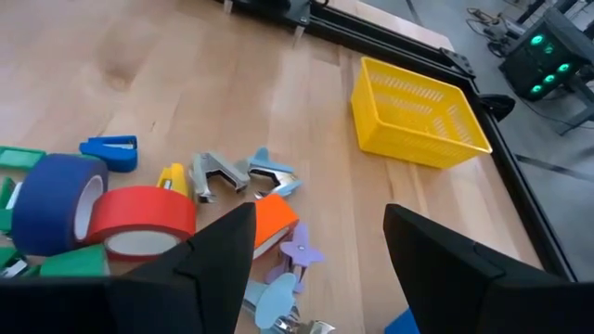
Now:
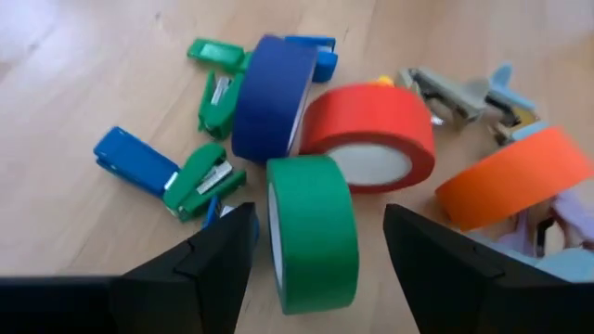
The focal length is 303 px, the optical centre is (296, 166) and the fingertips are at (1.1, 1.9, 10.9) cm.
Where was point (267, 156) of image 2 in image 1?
[51, 252]
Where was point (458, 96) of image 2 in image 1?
[231, 173]
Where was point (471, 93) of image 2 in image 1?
[239, 170]
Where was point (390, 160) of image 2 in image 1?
[159, 238]
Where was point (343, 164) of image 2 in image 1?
[123, 245]
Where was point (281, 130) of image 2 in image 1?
[60, 230]
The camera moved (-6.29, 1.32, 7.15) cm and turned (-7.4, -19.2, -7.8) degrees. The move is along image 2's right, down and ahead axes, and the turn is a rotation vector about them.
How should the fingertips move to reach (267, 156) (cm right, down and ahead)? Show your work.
Same point in image 1: (51, 252)
Lens distortion: small
With the camera's turn undone = (51, 252) rotated by (7.4, 19.2, 7.8) degrees = (185, 178)
Shift in x = 185 − 267 = -82 px
Pixels from centre = 185 − 296 = -111 px
Depth = (focal length × move right − pixels from centre × move ahead) / shift = (303 × (-6.29) − (-111) × 7.15) / (-82) = (-1905.87 − (-793.65)) / (-82) = -1112.22 / (-82) = 13.6 cm
Right of the camera = (x − centre x) × depth / focal length = (267 − 296) × 13.6 / 303 = -1.3 cm
Down from the camera = (y − centre y) × depth / focal length = (156 − 166) × 13.6 / 303 = -0.4 cm
Offset = (right, down, depth) − fingertips = (-1.3, -0.4, 13.6) − (1.1, 1.9, 10.9) = (-2.4, -2.3, 2.7) cm
Is that point where the fingertips would close? no
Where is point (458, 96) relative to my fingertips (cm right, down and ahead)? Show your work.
Same point in image 1: (231, 173)
Lens distortion: small
With the camera's turn undone = (231, 173) rotated by (7.4, 19.2, 7.8) degrees = (336, 132)
Shift in x = 336 − 458 = -122 px
Pixels from centre = 336 − 296 = 40 px
Depth = (focal length × move right − pixels from centre × move ahead) / shift = (303 × (-6.29) − 40 × 7.15) / (-122) = (-1905.87 − 286) / (-122) = -2191.87 / (-122) = 18.0 cm
Right of the camera ≈ 9.8 cm
Down from the camera ≈ -4.1 cm
Offset = (right, down, depth) − fingertips = (9.8, -4.1, 18.0) − (1.1, 1.9, 10.9) = (8.7, -6.0, 7.1) cm
Is that point where the fingertips would close? no
